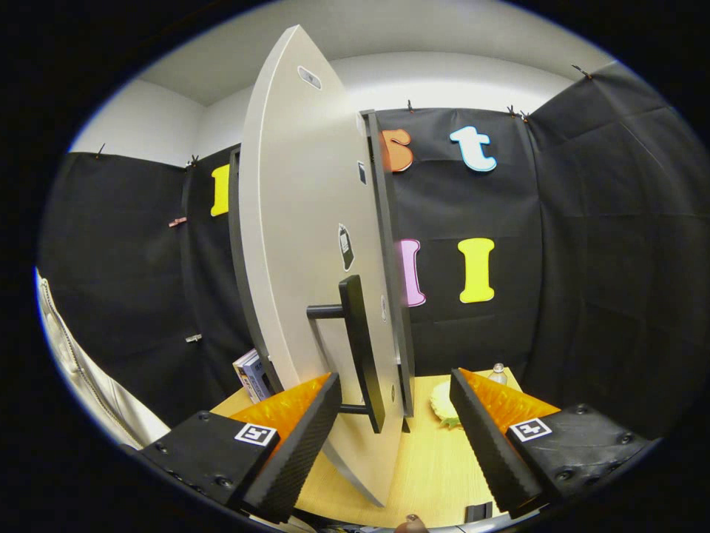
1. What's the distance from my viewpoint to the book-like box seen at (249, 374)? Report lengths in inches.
25.0in.
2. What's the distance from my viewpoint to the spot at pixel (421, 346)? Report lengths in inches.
34.0in.
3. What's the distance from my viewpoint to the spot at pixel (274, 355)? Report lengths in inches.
5.6in.
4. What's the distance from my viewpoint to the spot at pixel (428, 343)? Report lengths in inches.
33.8in.
